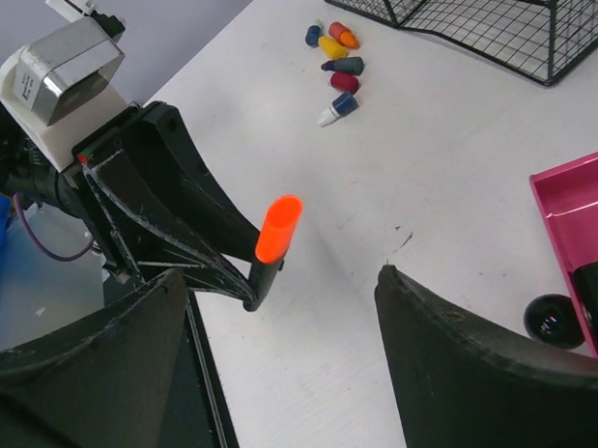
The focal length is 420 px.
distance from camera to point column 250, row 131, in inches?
23.2 inches
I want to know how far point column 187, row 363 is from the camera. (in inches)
17.8 inches
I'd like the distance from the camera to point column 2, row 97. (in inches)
7.5 inches
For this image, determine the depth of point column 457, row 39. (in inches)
18.2 inches
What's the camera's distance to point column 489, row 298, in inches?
12.7 inches
